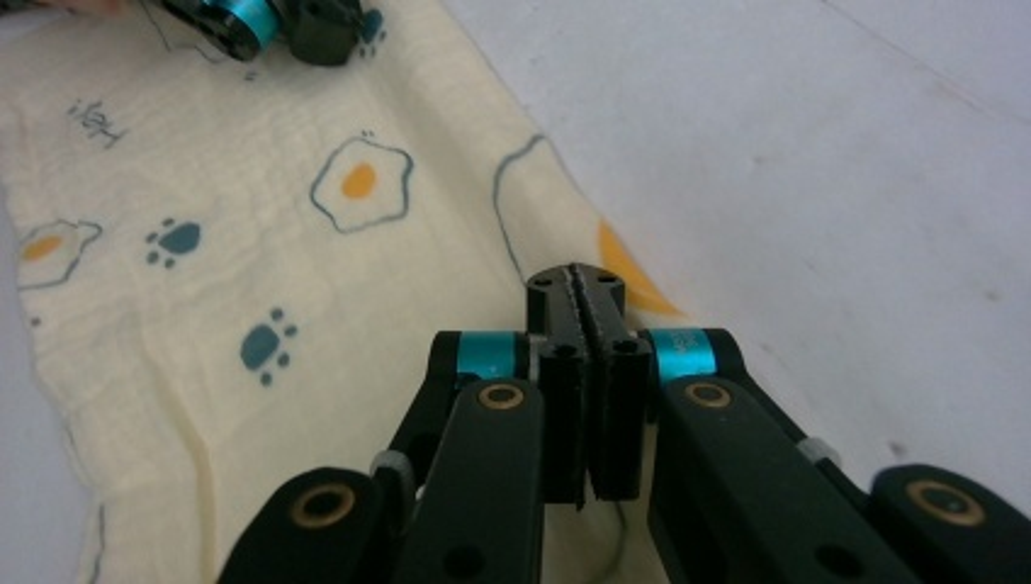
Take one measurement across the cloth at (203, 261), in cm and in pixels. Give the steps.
Real span ≈ 15.0 cm
Edge pixels: (35, 354), (506, 95)
Apparent span = √((506 − 35)² + (354 − 95)²) = 538 px
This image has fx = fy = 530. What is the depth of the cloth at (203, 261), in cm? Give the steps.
Depth = focal length × real span ÷ apparent span = 530 × 15.0 ÷ 538 = 14.8 cm
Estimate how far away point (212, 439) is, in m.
0.124
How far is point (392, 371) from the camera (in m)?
0.120
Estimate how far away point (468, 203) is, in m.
0.133
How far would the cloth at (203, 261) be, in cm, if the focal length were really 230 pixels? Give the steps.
Depth = focal length × real span ÷ apparent span = 230 × 15.0 ÷ 538 = 6.4 cm
